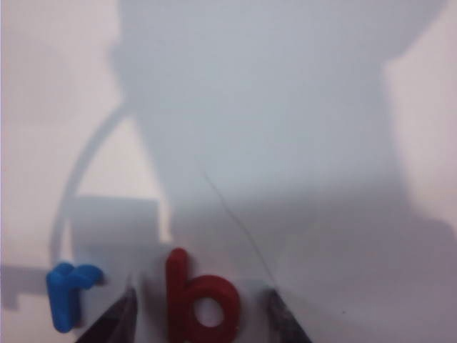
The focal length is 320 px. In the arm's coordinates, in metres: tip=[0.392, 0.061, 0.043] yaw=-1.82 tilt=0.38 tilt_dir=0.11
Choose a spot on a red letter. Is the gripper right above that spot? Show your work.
Red letter: pixel (183, 292)
Spot straight below the gripper: (206, 288)
Offset right in the image: about -0.007 m
Offset up in the image: about -0.002 m
Image right, in the arm's axes = (cos(yaw), sin(yaw)) = (cos(-1.82), sin(-1.82)) = (-0.247, -0.969)
Image up, in the arm's axes = (-sin(yaw), cos(yaw)) = (0.969, -0.247)
Move = offset right * image right + offset up * image up = -0.007 * (-0.247, -0.969) + (-0.002) * (0.969, -0.247) = (0.000, 0.007) m
Target = tip + move = (0.392, 0.061) + (0.000, 0.007) = (0.392, 0.068) m
Distance to move = sqrt(0.000^2 + 0.007^2) = 0.007 m
Lined up (within 0.02 m)? 0.007 < 0.02, so yes
